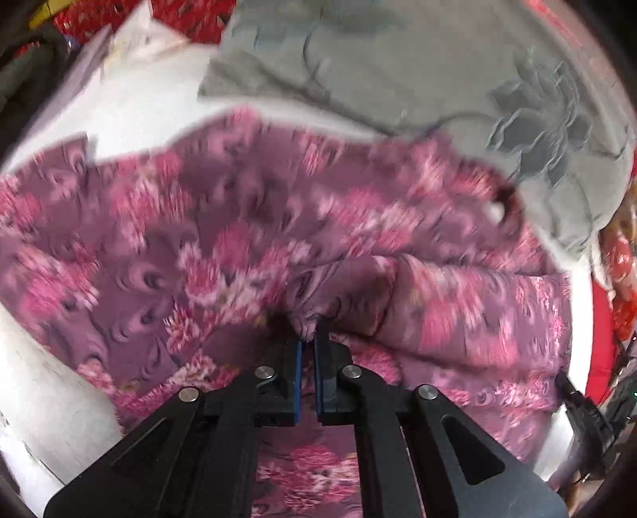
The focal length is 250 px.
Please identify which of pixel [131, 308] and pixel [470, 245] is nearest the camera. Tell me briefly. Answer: Looks like pixel [131, 308].
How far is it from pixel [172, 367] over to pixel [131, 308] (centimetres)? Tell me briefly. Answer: Approximately 3.8 centimetres.
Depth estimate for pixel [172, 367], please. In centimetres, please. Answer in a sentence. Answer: It's 9.7 centimetres away.
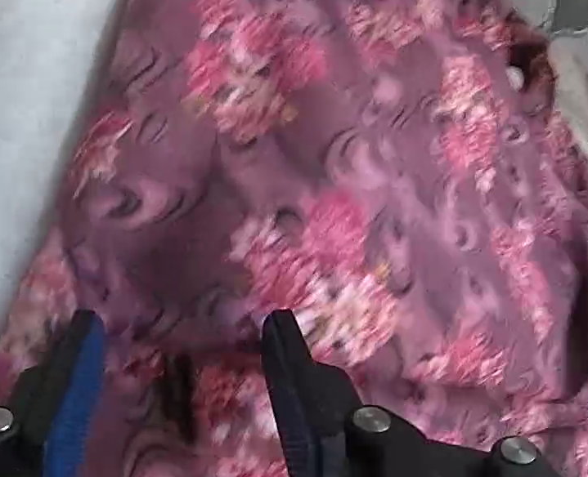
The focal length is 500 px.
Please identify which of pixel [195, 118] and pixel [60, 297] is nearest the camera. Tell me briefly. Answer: Looks like pixel [60, 297].
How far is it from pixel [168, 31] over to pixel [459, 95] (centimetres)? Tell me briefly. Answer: Approximately 14.8 centimetres.
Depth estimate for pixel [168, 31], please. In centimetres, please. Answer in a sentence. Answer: It's 14.8 centimetres away.
